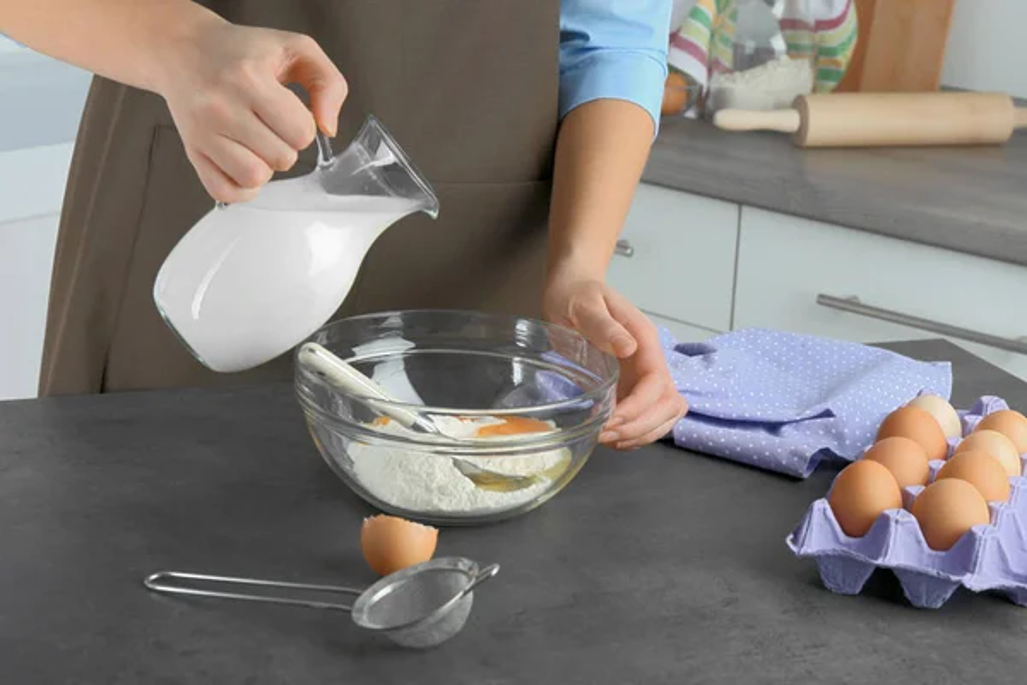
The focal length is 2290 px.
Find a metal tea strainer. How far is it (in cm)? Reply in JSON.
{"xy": [373, 608], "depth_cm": 131.1}
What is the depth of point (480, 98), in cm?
185.0
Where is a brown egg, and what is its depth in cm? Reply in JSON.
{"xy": [949, 512], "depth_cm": 136.7}
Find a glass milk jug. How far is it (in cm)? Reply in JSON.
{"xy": [284, 254], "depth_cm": 144.6}
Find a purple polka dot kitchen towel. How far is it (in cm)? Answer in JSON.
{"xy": [791, 394], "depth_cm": 165.8}
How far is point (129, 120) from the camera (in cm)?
180.1
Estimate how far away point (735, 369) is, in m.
1.681
